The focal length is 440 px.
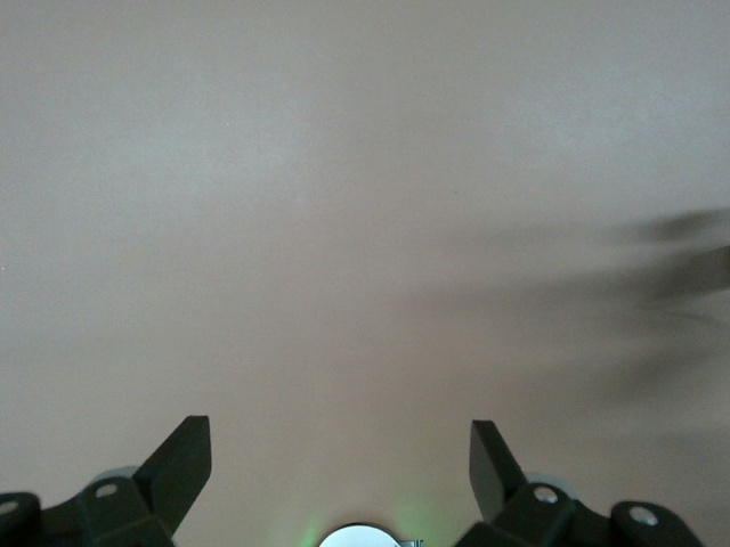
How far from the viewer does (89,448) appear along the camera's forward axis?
67.5cm

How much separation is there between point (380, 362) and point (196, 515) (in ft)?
1.28

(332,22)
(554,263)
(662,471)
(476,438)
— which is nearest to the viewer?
(476,438)

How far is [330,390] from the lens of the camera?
0.66 meters

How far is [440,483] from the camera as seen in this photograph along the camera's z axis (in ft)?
2.28

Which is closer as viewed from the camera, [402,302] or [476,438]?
[476,438]

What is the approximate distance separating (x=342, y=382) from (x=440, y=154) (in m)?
0.36

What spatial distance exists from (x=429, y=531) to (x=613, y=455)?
0.32 m

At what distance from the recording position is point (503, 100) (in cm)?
58.4

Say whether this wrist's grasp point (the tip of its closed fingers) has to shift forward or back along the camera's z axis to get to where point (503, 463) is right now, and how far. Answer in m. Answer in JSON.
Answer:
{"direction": "back", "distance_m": 0.043}

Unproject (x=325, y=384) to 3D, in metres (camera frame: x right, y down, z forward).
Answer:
(-0.064, 0.159, 0.660)

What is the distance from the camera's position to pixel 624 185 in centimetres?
60.7

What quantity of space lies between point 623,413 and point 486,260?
32.7 cm

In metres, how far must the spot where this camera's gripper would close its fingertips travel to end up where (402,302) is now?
0.48

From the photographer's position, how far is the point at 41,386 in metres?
0.66

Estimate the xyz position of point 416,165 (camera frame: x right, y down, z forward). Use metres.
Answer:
(0.065, -0.153, 0.599)

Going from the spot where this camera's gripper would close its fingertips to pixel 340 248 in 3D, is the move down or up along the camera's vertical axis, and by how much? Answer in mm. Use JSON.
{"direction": "up", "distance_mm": 103}

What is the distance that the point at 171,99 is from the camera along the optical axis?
22.79 inches

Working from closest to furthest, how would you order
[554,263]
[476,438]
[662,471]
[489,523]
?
[489,523] < [476,438] < [554,263] < [662,471]

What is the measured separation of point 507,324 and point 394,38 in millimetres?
421

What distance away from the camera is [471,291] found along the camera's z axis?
63.4cm

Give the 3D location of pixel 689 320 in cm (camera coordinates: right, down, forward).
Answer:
(47.4, 6.3, 64.7)

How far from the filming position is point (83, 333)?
63.9 cm

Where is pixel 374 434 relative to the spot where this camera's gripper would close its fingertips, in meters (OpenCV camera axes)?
(0.020, 0.178, 0.512)

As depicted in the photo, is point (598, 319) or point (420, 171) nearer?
point (420, 171)

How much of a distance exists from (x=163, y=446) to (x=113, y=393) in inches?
24.96

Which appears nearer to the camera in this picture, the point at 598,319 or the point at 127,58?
the point at 127,58
